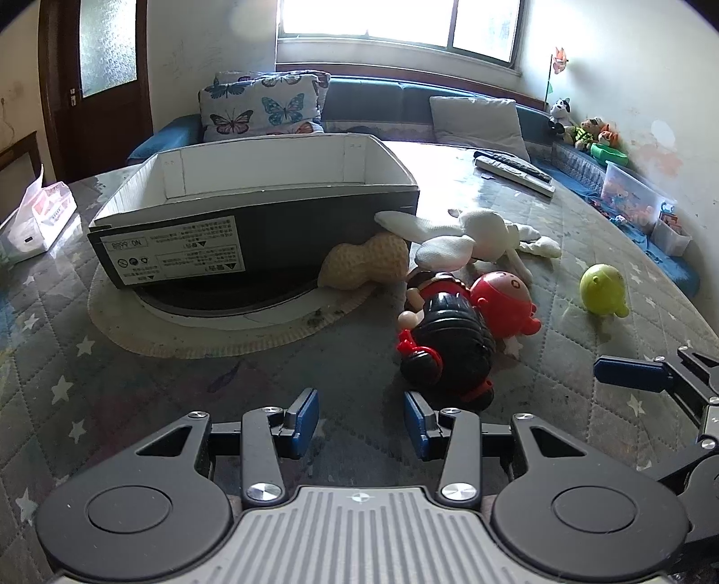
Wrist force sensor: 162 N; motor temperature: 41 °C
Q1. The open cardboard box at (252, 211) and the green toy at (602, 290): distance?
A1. About 30.5 centimetres

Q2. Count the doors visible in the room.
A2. There is one door visible.

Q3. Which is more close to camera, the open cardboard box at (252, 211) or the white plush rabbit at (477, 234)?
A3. The open cardboard box

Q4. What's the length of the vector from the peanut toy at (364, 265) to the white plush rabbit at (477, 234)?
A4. About 10.2 centimetres

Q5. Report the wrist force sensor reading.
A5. The wrist force sensor reads 162 N.

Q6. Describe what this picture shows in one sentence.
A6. A robot gripper faces a quilted surface holding an open box and several toys, with a blue sofa, cushions and a bright window in the background.

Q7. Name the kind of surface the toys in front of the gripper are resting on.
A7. They are resting on a grey quilted cover with a pattern of white stars.

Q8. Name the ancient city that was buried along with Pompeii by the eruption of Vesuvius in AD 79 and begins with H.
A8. Herculaneum

